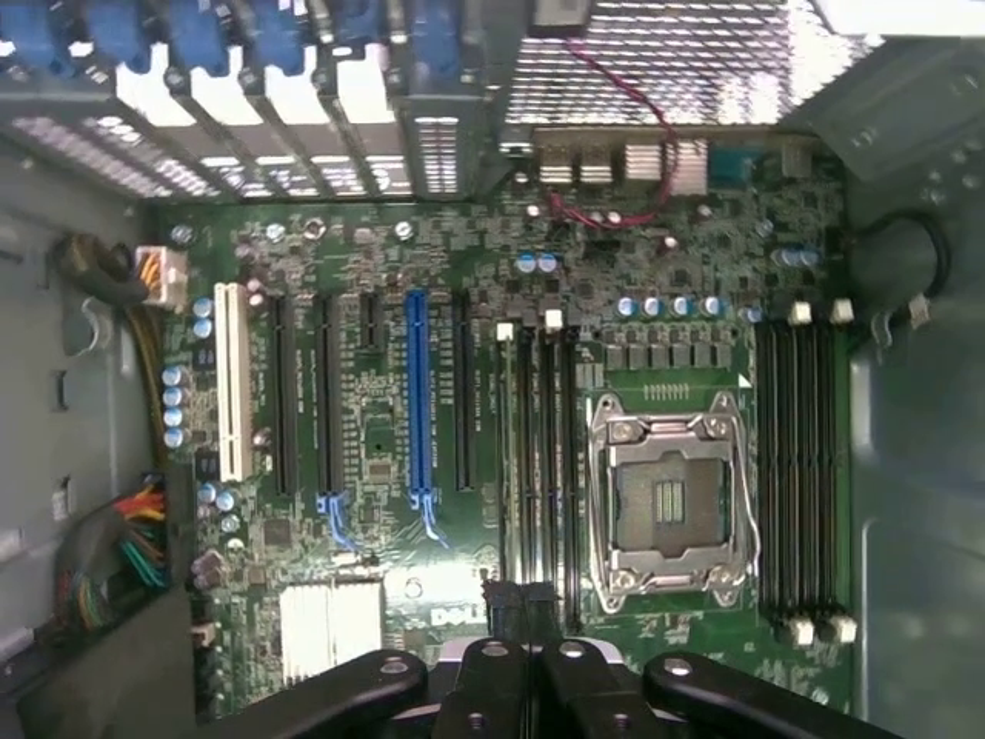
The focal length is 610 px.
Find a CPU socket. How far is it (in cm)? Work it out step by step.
Location: (671, 522)
Edges: (666, 414), (676, 591)
Size in pixels = sqrt((676 - 666)^2 + (591 - 414)^2) = 177 px
Actual size: about 8.4 cm
Distance = focal length * actual size / size in pixels = 610 * 8.4 / 177 = 28.9 cm
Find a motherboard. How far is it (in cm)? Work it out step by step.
Location: (433, 401)
Edges: (169, 446), (846, 422)
Size in pixels = sqrt((846 - 169)^2 + (446 - 422)^2) = 677 px
Actual size: about 31.6 cm
Distance = focal length * actual size / size in pixels = 610 * 31.6 / 677 = 28.5 cm
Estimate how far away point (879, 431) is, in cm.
28.0
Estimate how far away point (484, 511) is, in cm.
28.3
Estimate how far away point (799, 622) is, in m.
0.277
